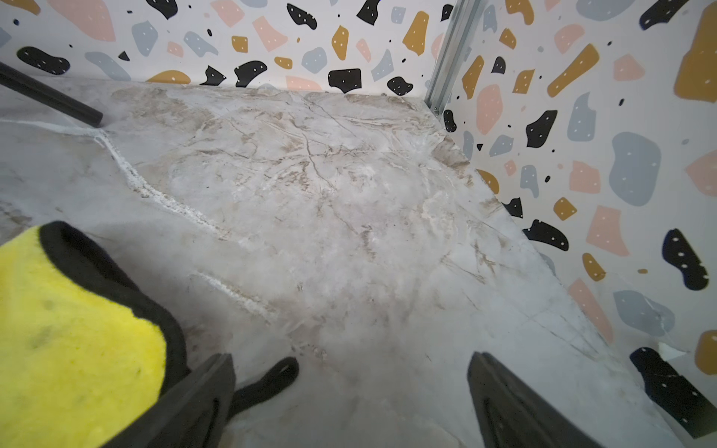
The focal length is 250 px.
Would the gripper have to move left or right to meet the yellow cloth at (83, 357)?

left

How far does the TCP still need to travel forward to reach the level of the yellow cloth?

around 1.8 cm

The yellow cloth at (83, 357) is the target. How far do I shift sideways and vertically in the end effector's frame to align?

13.1 cm to the left, 2.1 cm down

